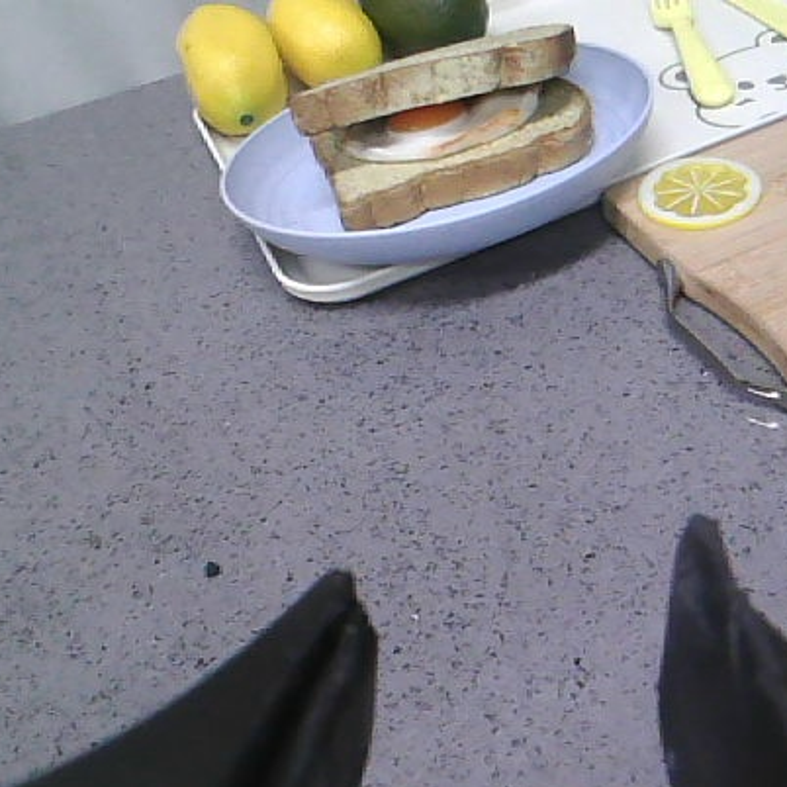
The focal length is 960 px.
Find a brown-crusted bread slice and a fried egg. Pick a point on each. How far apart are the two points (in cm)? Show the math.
Brown-crusted bread slice: at (521, 57), depth ≈ 45.7 cm
Fried egg: at (429, 132), depth ≈ 47.6 cm
Offset in the image plane ≈ 5.4 cm
Depth offset = 47.6 - 45.7 = 1.9 cm
Distance = √(offset in the image plane² + depth offset²) = √(5.4² + 1.9²) = 5.7 cm
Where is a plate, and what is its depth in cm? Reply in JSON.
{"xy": [273, 186], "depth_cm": 51.9}
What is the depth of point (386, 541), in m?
0.35
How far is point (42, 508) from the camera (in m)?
0.39
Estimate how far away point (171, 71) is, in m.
0.70
